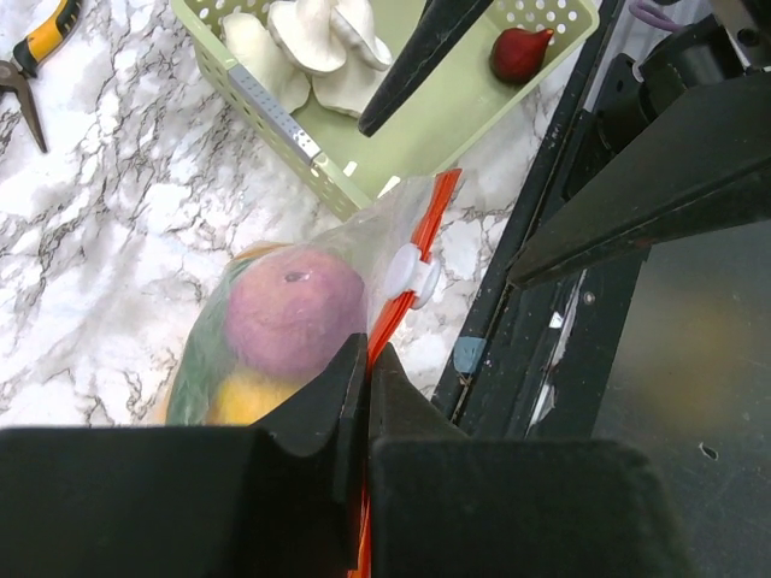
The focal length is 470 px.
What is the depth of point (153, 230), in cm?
35.4
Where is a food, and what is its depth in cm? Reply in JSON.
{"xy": [518, 53], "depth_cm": 43.1}
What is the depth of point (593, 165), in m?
0.485
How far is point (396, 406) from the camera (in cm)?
9.1
